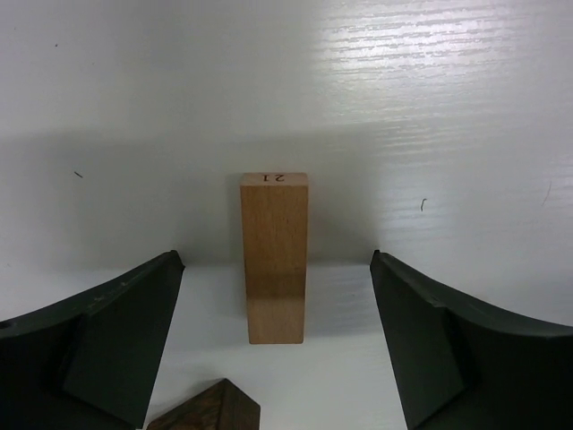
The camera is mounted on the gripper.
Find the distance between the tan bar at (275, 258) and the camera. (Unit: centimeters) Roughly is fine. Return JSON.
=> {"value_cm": 13}
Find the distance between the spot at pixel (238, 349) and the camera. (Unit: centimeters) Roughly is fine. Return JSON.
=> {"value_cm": 17}
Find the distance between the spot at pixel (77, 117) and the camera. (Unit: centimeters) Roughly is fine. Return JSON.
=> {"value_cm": 13}
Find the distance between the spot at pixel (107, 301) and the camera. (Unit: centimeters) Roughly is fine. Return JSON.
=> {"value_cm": 9}
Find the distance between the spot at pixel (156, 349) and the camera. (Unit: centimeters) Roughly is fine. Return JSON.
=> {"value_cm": 12}
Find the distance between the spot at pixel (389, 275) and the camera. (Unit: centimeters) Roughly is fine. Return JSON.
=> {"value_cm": 12}
